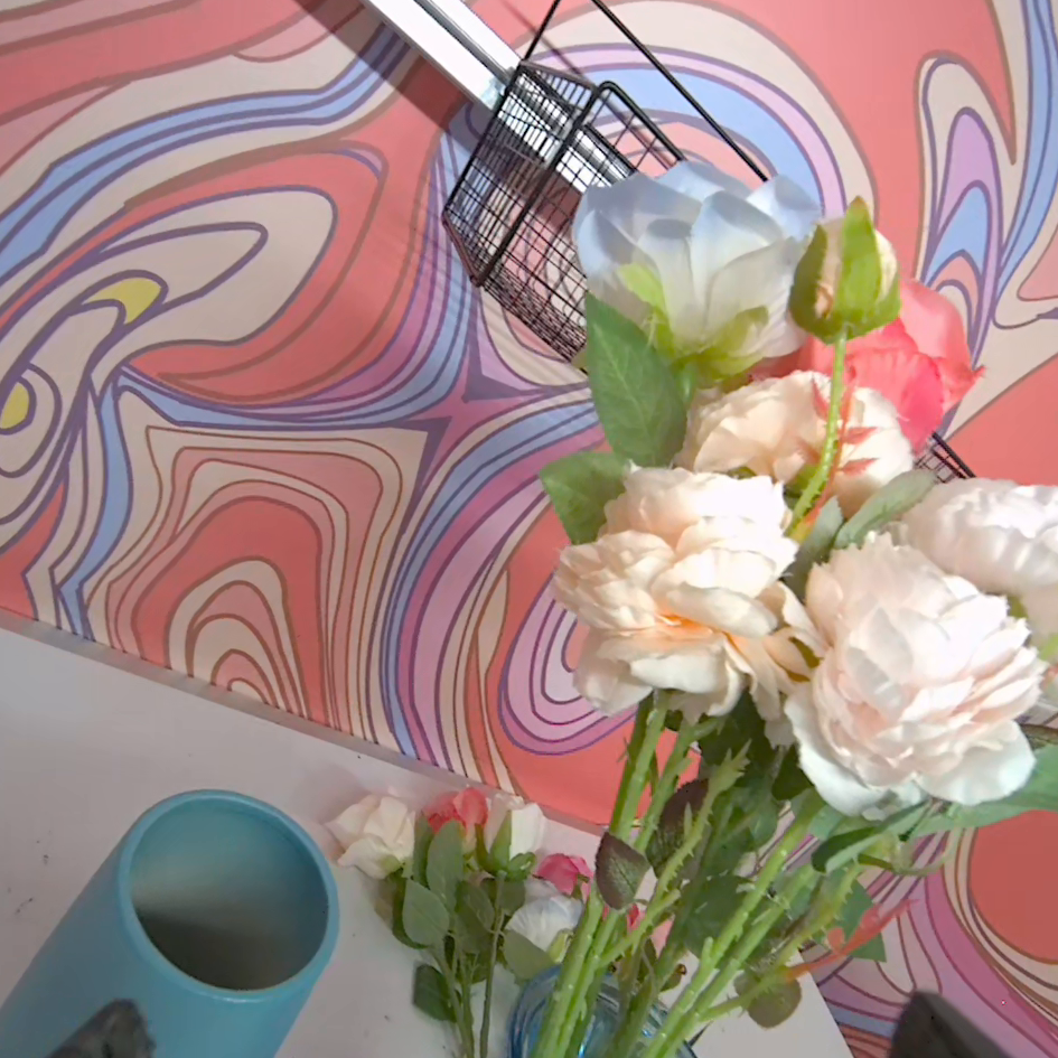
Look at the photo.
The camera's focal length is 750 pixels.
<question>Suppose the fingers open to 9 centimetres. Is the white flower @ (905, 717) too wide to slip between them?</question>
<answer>no</answer>
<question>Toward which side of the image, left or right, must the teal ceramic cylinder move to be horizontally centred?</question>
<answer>right</answer>
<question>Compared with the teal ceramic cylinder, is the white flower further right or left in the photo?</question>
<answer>right</answer>
